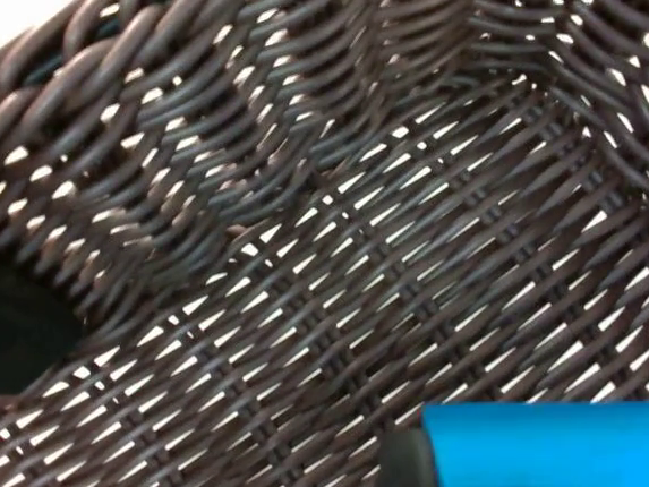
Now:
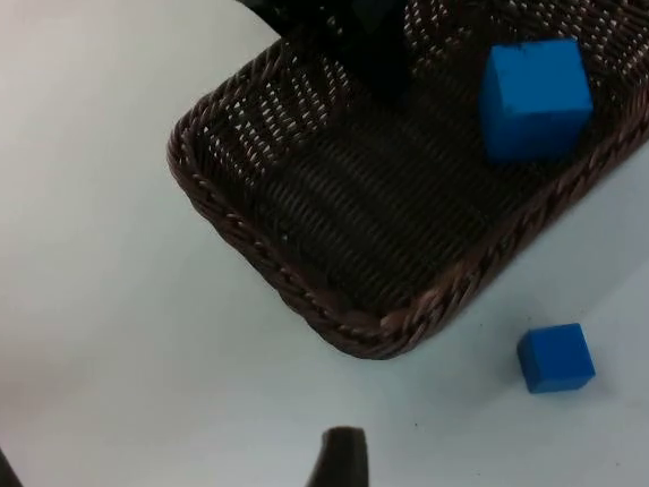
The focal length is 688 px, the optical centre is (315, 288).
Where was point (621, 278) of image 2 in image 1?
out of view
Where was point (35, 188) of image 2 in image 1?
out of view
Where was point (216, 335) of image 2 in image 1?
out of view
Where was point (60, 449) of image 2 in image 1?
out of view
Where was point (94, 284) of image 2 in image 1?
out of view
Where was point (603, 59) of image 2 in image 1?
out of view
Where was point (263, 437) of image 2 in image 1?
out of view
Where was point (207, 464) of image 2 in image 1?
out of view
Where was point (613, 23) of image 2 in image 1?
out of view
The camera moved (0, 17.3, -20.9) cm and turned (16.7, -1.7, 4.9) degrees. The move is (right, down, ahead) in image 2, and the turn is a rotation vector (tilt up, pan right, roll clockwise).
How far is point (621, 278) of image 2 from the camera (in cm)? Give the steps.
Match in image 1: out of view, so can't triangulate
Depth ≈ 41.1 cm
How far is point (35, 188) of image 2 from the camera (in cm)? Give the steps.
Match in image 1: out of view, so can't triangulate
Depth ≈ 46.8 cm
